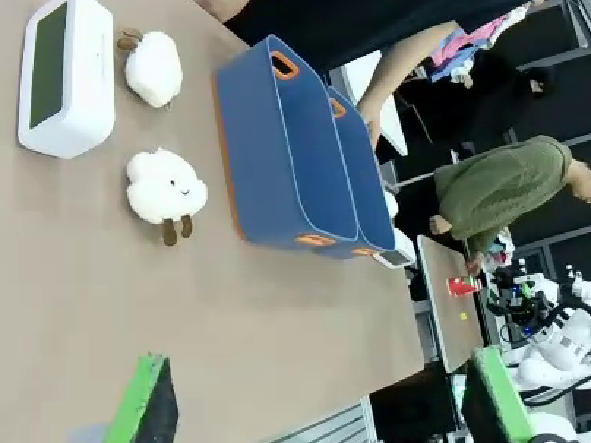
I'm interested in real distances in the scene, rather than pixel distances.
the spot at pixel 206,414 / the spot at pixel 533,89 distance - 3162 mm.
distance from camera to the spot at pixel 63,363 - 366 mm.
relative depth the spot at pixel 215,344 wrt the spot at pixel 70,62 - 180 mm.
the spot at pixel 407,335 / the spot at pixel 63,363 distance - 893 mm.
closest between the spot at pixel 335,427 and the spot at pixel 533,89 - The spot at pixel 335,427.
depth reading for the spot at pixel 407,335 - 1139 mm.
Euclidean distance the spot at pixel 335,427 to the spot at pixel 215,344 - 609 mm.
